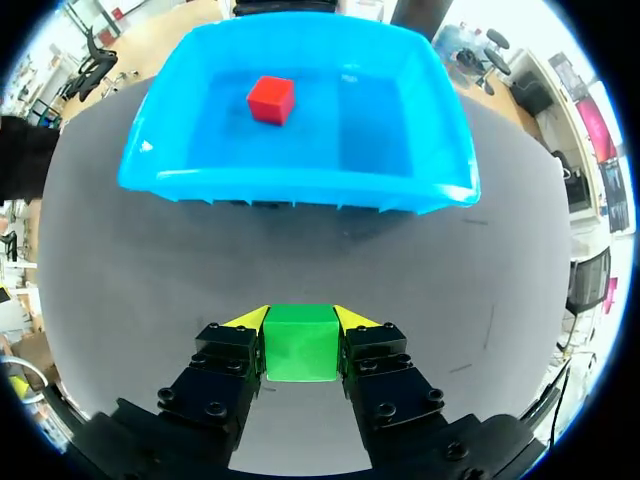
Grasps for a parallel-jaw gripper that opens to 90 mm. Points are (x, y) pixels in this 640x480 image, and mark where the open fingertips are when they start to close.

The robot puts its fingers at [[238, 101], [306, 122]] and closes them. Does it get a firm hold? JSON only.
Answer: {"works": true}

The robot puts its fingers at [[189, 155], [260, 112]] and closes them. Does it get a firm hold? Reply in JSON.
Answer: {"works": false, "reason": "finger_hits_object"}

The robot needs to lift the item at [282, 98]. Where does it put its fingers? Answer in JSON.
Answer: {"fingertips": [[237, 126], [308, 91]]}

